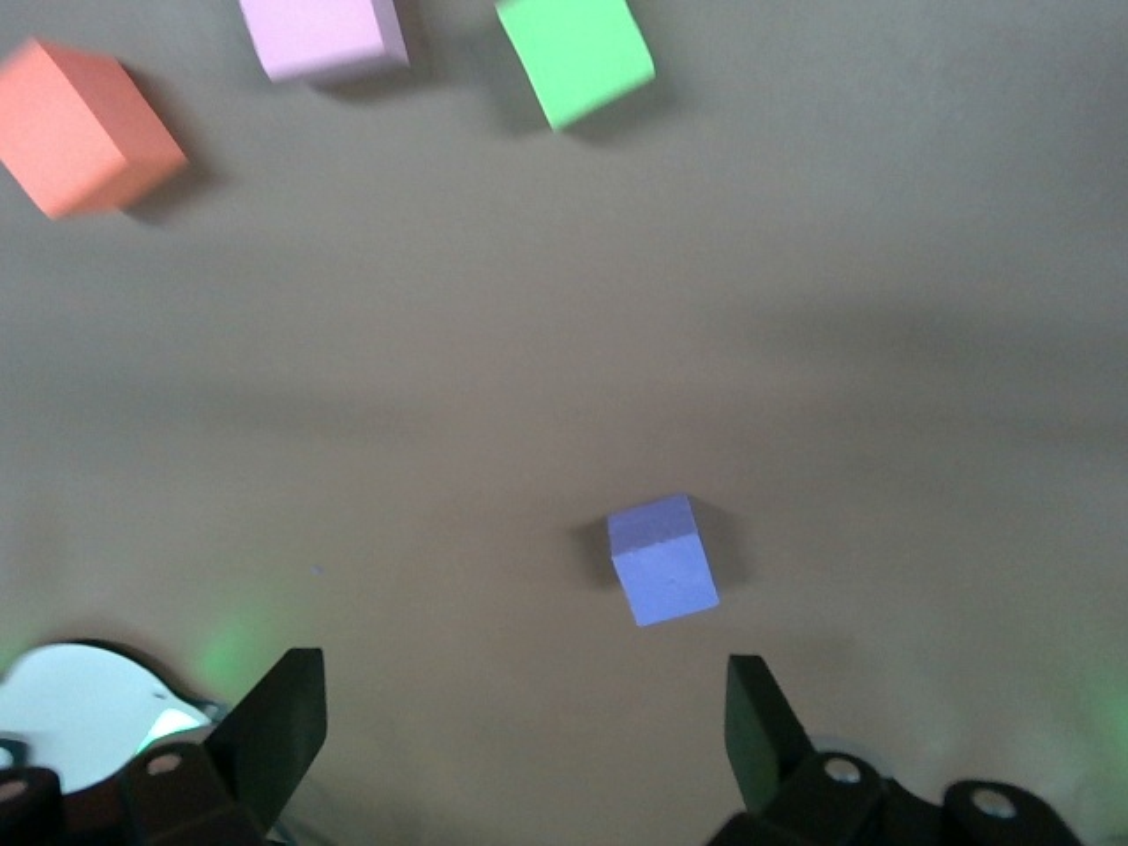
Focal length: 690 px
Q: How wide is the purple block @ (660, 559), so I know how far to open the claw, in cm? Round it. Leave out the unit.
A: 6
Q: How much distance separates the camera from the purple block @ (660, 559), in cm? Round it. Leave out the unit.
A: 45
Q: Depth to the orange block @ (83, 141), please. Answer in cm. Round it. Leave out the unit.
A: 36
